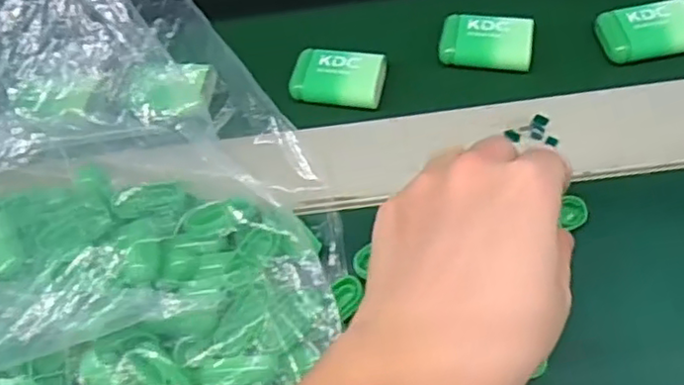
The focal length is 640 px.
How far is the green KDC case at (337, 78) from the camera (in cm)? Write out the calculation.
Edges: (291, 75), (384, 84)
Actual span ≈ 5.3 cm
Span in pixels = √((384 − 291)² + (84 − 75)²) = 93 px
Depth = focal length × actual span ÷ span in pixels = 640 × 5.3 ÷ 93 = 36.5 cm
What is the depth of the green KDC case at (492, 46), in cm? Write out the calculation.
Edges: (439, 38), (532, 45)
Actual span ≈ 5.4 cm
Span in pixels = √((532 − 439)² + (45 − 38)²) = 93 px
Depth = focal length × actual span ÷ span in pixels = 640 × 5.4 ÷ 93 = 37.2 cm
